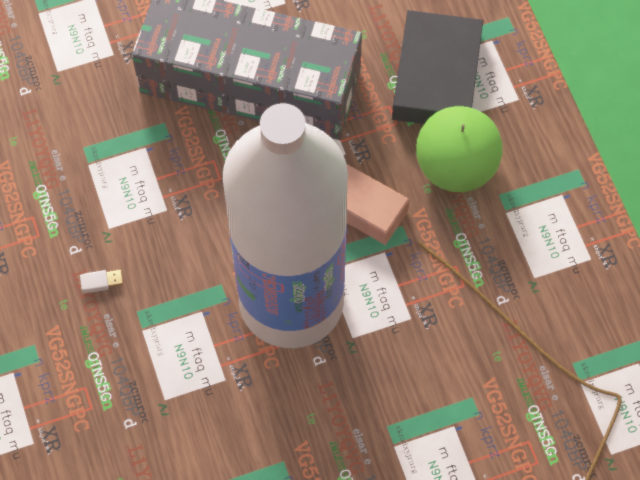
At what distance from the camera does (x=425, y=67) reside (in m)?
1.42

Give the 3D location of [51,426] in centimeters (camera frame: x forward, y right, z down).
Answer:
(131.9, -21.6, 15.0)

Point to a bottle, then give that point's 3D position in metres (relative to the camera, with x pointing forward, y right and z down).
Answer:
(287, 228), at (1.131, -0.022, -0.008)

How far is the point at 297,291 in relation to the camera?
1233 mm

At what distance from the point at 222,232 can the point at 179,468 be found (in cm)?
20.8

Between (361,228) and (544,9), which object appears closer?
(361,228)

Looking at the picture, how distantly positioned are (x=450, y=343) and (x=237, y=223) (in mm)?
270

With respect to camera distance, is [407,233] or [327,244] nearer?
[327,244]

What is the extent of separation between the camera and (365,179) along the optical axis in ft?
4.52

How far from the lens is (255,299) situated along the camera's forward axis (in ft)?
4.17

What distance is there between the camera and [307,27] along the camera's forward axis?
1.39 m

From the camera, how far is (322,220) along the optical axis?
1.14 metres

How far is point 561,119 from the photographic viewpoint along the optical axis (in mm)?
1431

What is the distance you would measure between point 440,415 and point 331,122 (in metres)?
0.27

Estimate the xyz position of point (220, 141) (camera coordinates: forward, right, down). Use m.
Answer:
(1.423, -0.086, -0.086)

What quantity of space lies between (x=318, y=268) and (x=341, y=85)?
0.22 metres

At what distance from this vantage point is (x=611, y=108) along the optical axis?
231.6cm
